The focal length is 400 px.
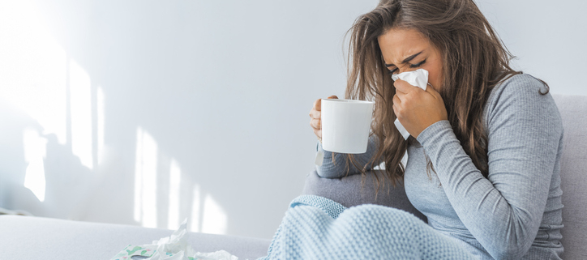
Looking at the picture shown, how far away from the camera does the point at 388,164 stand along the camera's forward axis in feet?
3.44

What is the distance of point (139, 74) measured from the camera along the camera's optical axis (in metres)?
1.73

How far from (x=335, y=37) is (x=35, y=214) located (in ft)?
5.50

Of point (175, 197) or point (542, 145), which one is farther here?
point (175, 197)

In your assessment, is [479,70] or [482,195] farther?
[479,70]

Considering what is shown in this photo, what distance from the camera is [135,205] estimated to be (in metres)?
1.85

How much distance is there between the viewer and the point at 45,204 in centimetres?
194

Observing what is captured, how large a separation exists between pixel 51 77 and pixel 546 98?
192 cm

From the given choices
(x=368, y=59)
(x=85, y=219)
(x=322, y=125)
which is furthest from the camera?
(x=85, y=219)

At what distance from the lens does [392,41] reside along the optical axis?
877 millimetres

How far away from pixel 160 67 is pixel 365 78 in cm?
101

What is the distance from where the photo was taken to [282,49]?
157 centimetres

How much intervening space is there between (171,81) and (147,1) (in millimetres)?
347

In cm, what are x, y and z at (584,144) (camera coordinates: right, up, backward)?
(62, -3, -86)

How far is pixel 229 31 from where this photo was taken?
1.62m

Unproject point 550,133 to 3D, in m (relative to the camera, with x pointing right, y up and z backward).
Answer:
(0.44, -0.01, -0.69)

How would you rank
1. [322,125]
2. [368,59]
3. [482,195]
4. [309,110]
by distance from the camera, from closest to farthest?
[482,195], [322,125], [368,59], [309,110]

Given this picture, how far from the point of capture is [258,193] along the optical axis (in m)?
1.71

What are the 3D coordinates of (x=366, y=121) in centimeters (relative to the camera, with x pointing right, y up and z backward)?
(14, 2, -77)

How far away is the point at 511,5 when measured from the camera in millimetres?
1271

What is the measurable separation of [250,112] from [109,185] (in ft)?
2.56

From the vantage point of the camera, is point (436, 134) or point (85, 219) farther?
point (85, 219)

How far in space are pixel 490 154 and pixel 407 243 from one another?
1.15ft
